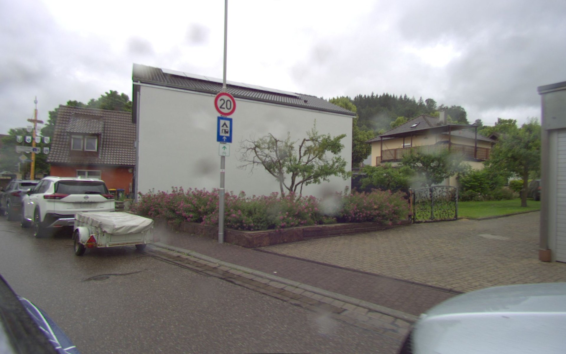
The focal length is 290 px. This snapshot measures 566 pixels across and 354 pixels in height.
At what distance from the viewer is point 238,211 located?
23.0 ft

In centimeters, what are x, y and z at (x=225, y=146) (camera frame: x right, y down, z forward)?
(-248, -133, 1376)

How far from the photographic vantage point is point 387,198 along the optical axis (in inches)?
364

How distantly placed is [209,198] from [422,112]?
107 ft

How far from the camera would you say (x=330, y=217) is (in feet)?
27.1

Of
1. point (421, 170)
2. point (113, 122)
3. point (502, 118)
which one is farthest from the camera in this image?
point (502, 118)

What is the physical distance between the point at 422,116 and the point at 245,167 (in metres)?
26.3

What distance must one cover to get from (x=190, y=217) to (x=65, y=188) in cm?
336

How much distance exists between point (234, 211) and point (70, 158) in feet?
71.8

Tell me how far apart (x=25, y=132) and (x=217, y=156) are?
147ft

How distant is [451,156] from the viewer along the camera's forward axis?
16.5 metres

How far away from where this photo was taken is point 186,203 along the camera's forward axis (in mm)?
8267

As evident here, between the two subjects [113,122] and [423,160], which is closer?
[423,160]

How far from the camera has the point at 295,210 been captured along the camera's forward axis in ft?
25.8

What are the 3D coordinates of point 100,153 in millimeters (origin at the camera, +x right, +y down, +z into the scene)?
(-14643, -1812, 24196)

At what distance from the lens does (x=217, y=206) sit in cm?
846

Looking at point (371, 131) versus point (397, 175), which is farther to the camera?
point (371, 131)

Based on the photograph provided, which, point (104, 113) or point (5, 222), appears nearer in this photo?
point (5, 222)

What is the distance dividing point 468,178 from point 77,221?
23352 millimetres

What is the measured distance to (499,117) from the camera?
6746 cm

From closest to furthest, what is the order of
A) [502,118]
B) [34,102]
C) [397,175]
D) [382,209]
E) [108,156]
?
[382,209], [397,175], [108,156], [34,102], [502,118]

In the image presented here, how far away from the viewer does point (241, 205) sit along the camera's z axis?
7.55 meters

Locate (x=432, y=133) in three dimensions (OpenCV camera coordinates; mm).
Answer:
(15332, -4124, 29304)
